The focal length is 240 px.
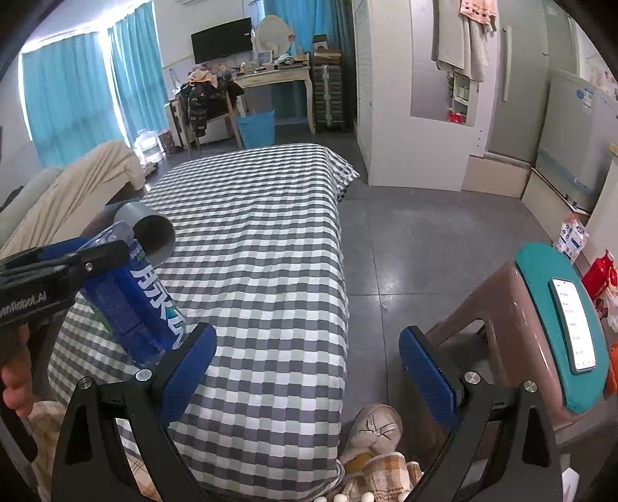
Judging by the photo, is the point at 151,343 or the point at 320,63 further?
the point at 320,63

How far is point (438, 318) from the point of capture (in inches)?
28.18

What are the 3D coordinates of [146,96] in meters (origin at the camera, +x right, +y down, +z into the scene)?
(-2.245, -2.244, 2.113)

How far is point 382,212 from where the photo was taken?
3.720ft

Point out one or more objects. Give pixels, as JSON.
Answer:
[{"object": "phone", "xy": [574, 323]}, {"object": "brown stool", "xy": [514, 336]}]

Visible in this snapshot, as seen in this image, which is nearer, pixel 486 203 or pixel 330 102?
pixel 486 203

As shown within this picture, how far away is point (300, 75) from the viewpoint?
170.2 centimetres

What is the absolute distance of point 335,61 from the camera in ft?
5.245

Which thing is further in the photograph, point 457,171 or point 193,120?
point 193,120

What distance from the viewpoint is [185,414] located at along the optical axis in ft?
0.469

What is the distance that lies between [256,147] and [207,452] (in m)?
2.141

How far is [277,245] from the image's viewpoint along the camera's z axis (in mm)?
265

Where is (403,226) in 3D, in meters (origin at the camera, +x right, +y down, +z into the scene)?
(0.445, -0.157, 1.054)

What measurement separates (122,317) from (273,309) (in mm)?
130

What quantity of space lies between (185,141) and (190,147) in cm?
80.1

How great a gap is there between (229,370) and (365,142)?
1509mm

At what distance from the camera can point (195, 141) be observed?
214.9 cm

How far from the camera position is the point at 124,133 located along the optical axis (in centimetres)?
239.2
